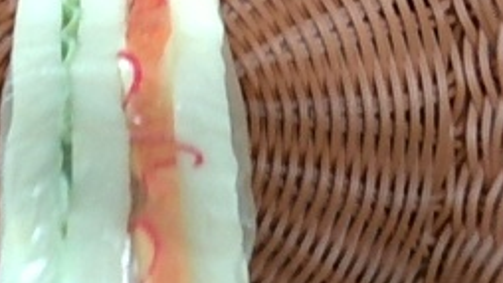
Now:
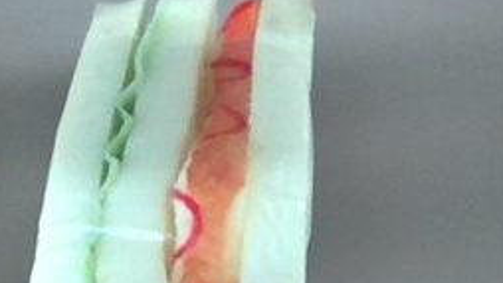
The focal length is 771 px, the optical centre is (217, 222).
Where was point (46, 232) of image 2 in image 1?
moved
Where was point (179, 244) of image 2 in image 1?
moved
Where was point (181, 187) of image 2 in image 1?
moved
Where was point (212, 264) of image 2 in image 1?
moved
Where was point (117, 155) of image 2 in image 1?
moved
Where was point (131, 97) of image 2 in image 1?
moved
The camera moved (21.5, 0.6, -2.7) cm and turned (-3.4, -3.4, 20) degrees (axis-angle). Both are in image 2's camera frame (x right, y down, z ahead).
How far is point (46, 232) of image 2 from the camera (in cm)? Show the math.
Match in image 1: it moved, so can't triangulate
Depth by eye ~ 12.7 cm
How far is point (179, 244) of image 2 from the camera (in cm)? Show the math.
Match in image 1: it moved, so can't triangulate
Depth by eye ~ 12.2 cm
